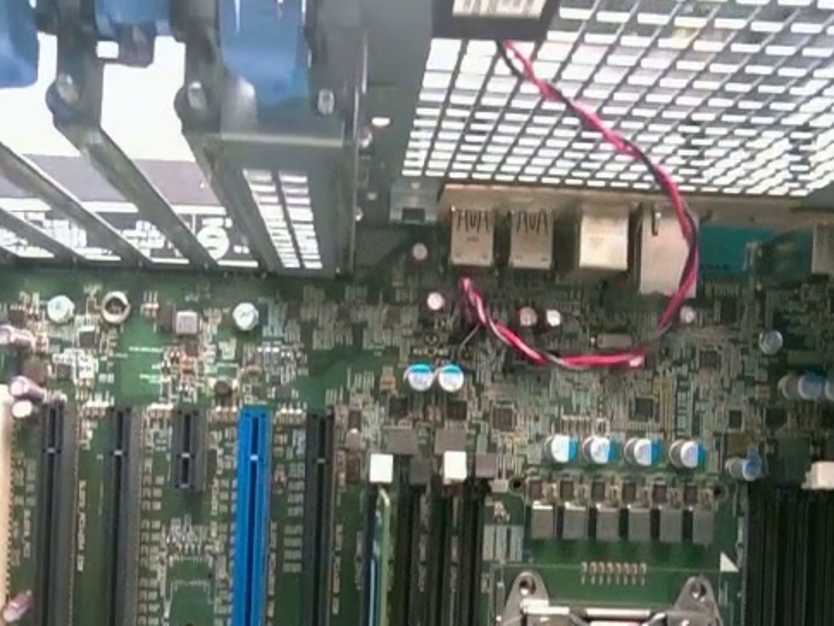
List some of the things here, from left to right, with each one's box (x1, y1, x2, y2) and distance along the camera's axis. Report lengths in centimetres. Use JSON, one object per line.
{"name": "cylindrical capacitor", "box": [0, 590, 33, 624], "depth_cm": 20.6}
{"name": "cylindrical capacitor", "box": [403, 362, 434, 393], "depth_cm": 21.0}
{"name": "cylindrical capacitor", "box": [581, 435, 613, 466], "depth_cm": 21.3}
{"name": "cylindrical capacitor", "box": [669, 440, 703, 469], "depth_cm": 21.4}

